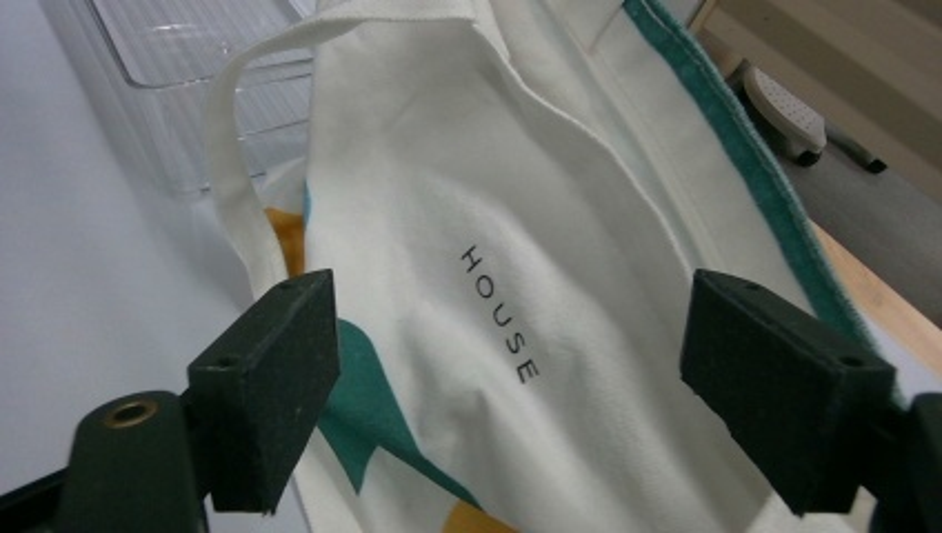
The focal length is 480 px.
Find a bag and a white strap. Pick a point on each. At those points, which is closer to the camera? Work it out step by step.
Bag: pixel (538, 172), depth ≈ 17.1 cm
White strap: pixel (241, 207), depth ≈ 21.2 cm
Comparison: 17.1 < 21.2
Closer to the camera: bag
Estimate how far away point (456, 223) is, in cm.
18.6
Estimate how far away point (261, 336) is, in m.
0.071
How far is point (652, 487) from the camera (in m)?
0.137
